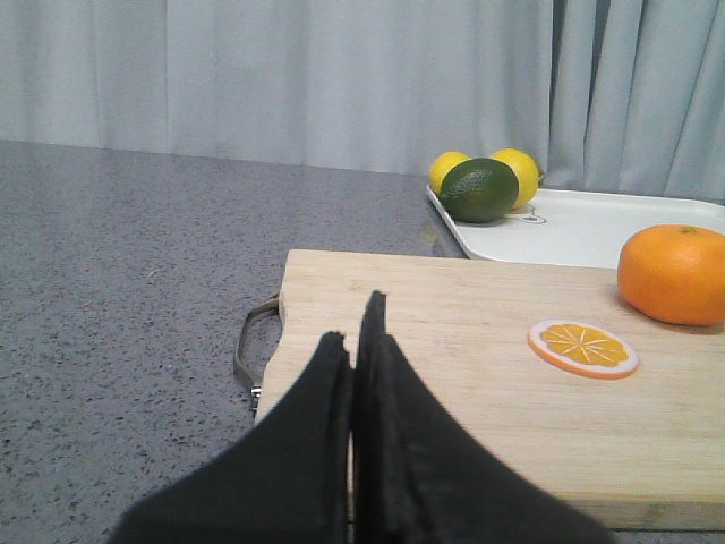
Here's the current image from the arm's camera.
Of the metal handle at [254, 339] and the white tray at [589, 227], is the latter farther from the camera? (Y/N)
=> Y
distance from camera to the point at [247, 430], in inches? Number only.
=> 9.7
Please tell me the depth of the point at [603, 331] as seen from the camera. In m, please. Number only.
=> 0.331
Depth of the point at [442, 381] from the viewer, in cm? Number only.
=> 27.1
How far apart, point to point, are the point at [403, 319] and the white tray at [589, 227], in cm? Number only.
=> 34.6
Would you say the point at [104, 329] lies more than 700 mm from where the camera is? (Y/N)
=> N
